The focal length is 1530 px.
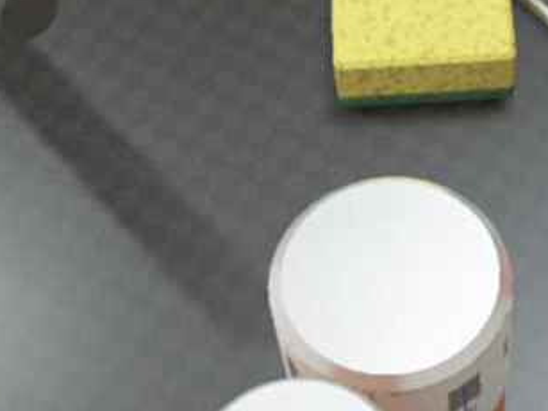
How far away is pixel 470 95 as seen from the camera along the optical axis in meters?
0.623

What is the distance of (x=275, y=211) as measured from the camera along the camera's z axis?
60.9 centimetres

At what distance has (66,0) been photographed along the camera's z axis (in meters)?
0.678

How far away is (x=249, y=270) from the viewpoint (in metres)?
0.596

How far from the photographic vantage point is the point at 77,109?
2.120 feet

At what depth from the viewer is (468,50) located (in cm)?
60.3
